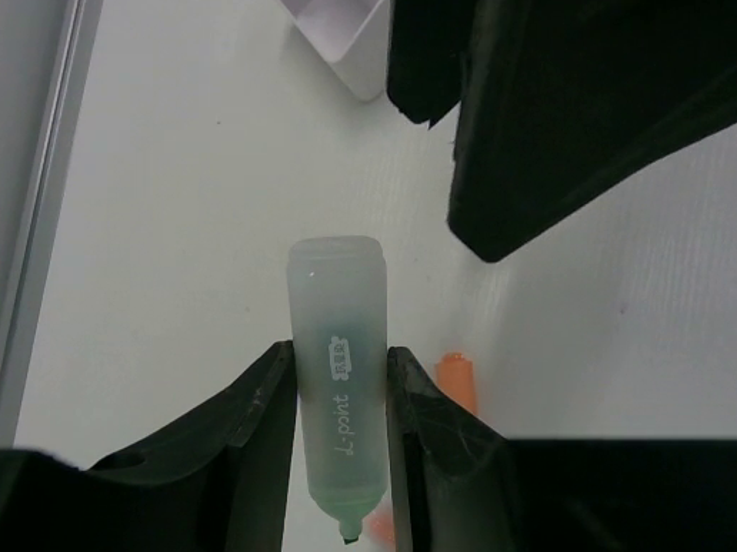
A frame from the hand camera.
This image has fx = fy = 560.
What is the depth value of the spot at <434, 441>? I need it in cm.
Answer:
8.3 cm
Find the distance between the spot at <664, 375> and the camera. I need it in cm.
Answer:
33.5 cm
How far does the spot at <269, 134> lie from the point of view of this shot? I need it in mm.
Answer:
414 mm
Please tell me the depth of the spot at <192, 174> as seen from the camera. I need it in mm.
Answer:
427 mm
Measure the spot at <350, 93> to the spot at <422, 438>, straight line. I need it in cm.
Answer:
35.2 cm
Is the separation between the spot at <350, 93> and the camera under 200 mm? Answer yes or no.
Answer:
no
